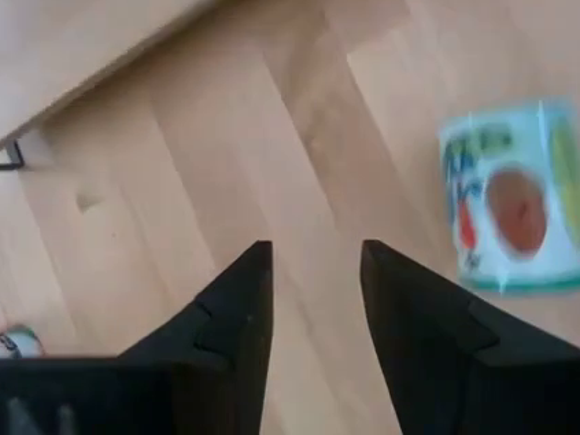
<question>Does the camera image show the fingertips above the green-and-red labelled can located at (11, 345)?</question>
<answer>Yes.</answer>
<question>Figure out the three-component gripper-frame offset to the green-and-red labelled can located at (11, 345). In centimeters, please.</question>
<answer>Left: 22.1 cm; down: 17.8 cm; forward: 18.3 cm.</answer>
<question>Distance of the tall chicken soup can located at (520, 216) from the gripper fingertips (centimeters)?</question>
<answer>~13.1 cm.</answer>
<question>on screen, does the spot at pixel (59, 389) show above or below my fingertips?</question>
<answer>Below.</answer>
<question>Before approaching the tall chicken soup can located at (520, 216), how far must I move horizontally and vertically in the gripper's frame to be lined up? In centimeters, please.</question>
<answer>Right: 9.6 cm; down: 2.5 cm.</answer>
